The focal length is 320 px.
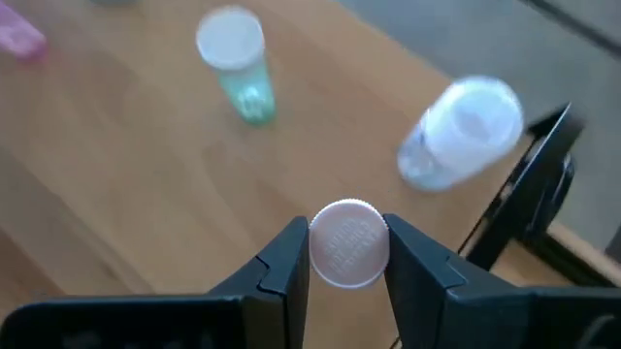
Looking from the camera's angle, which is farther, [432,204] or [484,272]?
[432,204]

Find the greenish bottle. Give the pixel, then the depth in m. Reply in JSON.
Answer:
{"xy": [239, 63], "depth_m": 0.122}

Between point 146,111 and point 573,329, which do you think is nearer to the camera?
point 573,329

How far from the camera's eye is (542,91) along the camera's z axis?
4.096 ft

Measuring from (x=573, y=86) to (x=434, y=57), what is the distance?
1.884ft

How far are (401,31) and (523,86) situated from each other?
53.8 cm

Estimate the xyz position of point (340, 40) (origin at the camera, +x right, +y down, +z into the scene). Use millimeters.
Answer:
(15, -83, 193)

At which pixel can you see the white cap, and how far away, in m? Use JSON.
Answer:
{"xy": [347, 242], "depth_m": 0.098}

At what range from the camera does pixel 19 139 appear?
176 millimetres

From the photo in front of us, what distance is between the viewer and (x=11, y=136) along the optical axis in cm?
17.6

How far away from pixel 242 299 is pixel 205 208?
142 mm

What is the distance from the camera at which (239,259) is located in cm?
16.1

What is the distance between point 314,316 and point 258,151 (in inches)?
3.58

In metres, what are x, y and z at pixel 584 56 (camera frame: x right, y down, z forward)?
(1.115, -0.495, 1.295)

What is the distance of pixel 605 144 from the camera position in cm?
120.2

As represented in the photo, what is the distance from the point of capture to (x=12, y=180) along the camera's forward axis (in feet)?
1.045

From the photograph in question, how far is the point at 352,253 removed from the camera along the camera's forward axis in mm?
98

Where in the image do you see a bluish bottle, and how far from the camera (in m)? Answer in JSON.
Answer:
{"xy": [456, 131], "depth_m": 0.114}

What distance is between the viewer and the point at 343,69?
7.39 inches

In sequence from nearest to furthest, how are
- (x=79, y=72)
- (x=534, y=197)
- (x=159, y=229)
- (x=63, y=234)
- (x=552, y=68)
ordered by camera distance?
(x=534, y=197), (x=159, y=229), (x=79, y=72), (x=63, y=234), (x=552, y=68)
